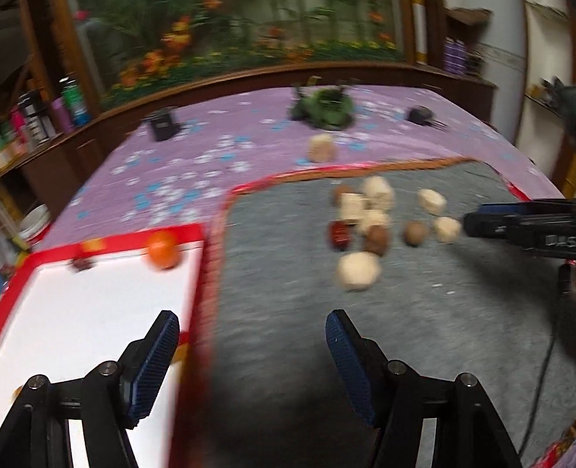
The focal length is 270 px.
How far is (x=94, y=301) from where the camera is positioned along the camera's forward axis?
0.198m

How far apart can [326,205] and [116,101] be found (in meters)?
1.439

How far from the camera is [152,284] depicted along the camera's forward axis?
213mm

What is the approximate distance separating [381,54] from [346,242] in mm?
1461

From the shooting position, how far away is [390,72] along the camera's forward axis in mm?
1186

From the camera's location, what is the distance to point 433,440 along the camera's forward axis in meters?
0.105

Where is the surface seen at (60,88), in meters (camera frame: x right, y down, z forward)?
(-1.244, -0.864, 0.934)

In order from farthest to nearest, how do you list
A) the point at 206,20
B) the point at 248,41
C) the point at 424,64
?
the point at 424,64, the point at 248,41, the point at 206,20

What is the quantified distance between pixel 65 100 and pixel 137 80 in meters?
0.430

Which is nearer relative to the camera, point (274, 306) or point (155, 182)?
point (274, 306)

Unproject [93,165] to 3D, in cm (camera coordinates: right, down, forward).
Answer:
(-107.9, -40.7, 118.3)

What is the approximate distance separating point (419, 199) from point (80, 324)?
1.170 ft

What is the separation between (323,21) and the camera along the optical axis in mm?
1074

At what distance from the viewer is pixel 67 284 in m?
0.215

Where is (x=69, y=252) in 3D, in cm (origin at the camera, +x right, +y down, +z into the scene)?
(-24.9, 1.9, 23.2)

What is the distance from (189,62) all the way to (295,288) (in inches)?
53.64

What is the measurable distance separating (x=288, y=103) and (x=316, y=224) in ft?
1.406

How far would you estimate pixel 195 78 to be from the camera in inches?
44.70

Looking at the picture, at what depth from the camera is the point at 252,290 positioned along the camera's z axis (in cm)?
19.9

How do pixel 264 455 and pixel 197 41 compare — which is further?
pixel 197 41

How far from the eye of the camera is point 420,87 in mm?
1232

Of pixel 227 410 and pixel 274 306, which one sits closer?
pixel 227 410

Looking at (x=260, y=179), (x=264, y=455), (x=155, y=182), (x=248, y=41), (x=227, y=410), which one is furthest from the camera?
(x=248, y=41)
